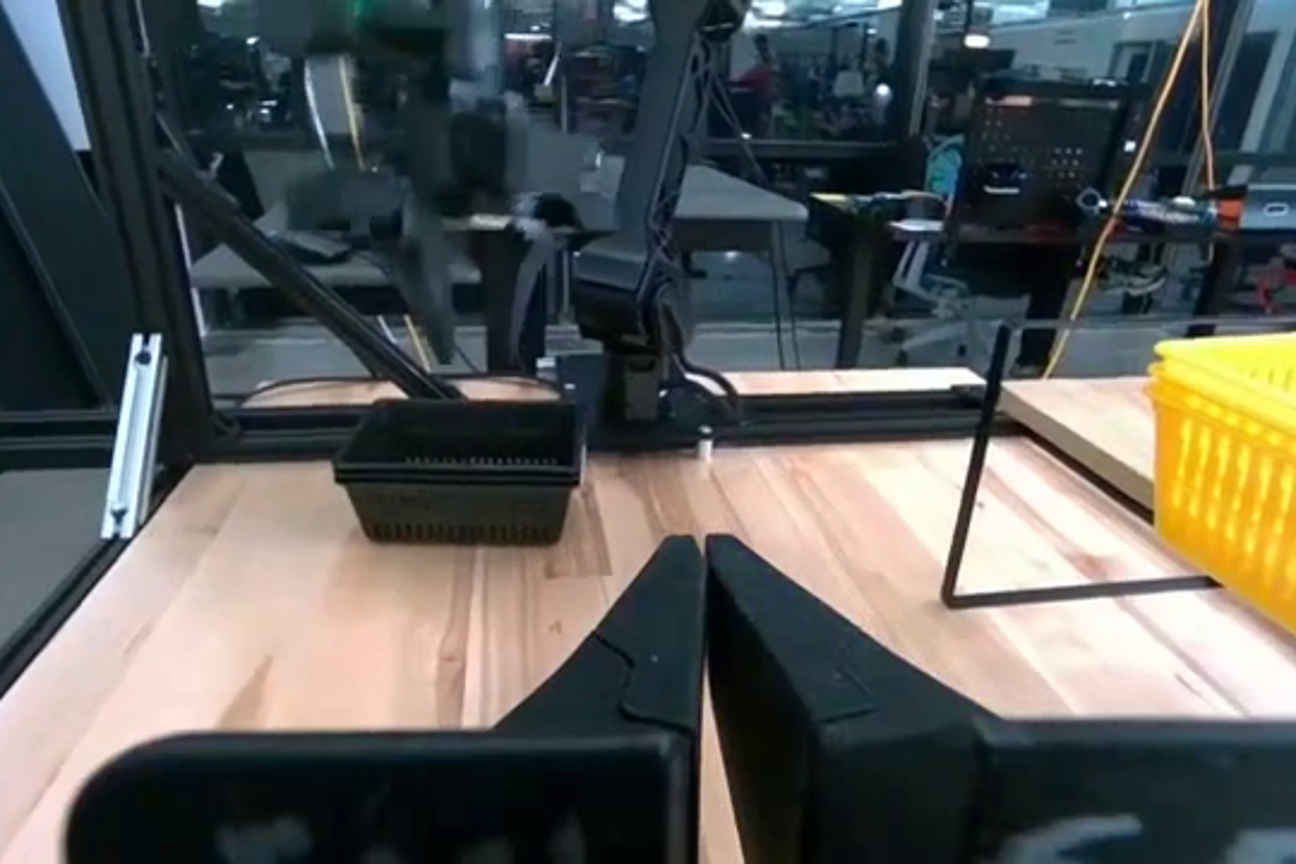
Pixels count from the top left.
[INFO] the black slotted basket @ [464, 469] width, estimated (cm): 15.5
